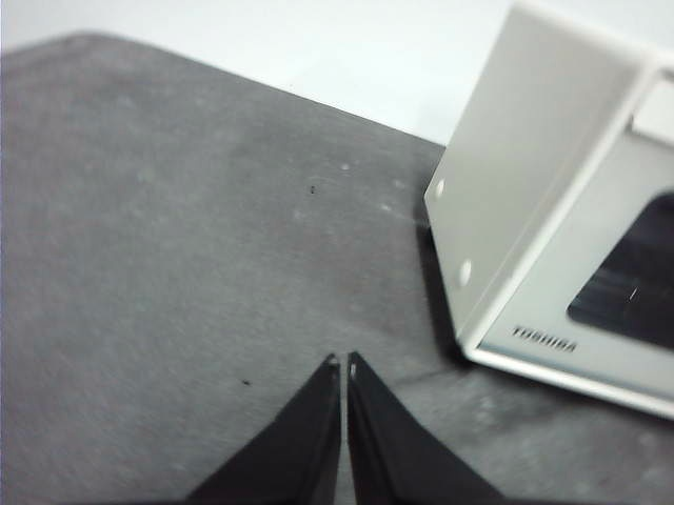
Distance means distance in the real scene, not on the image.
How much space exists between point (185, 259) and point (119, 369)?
9.8 cm

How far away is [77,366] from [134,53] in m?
0.510

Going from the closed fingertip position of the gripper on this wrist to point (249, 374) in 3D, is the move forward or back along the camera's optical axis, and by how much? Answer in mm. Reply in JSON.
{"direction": "forward", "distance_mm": 127}

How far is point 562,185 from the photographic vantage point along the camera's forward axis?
0.232 meters

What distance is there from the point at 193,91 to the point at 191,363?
1.364 ft

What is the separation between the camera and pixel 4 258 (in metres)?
0.270

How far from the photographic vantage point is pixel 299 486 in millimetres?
68

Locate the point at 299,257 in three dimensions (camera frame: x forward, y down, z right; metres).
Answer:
(0.364, 0.003, -0.035)

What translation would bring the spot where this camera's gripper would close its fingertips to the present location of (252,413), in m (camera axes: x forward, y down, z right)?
(0.107, 0.054, -0.046)

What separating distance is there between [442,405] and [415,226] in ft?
0.716

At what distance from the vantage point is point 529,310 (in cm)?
27.0

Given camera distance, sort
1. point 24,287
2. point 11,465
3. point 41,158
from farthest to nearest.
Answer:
point 41,158, point 24,287, point 11,465

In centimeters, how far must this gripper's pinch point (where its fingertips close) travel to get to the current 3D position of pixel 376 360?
17.3

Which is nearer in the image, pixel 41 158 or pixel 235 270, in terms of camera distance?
pixel 235 270

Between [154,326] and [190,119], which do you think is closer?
[154,326]

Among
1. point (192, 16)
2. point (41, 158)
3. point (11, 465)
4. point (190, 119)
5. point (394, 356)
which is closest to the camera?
point (11, 465)

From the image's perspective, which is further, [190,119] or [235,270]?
[190,119]

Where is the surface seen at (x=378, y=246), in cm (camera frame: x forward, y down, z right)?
(41.6, -0.6, 2.9)

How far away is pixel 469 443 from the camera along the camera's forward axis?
27.0 centimetres

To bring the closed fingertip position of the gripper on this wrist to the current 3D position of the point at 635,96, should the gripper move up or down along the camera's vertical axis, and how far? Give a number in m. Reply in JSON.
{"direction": "up", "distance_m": 0.093}

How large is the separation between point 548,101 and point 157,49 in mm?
563

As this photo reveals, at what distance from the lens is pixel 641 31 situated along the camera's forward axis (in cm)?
61.2

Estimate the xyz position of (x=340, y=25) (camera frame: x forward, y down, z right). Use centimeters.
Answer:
(63.6, -30.2, -0.6)

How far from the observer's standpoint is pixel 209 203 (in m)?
0.384

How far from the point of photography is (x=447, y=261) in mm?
347

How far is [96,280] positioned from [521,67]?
0.298 meters

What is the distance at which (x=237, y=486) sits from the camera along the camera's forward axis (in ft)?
0.223
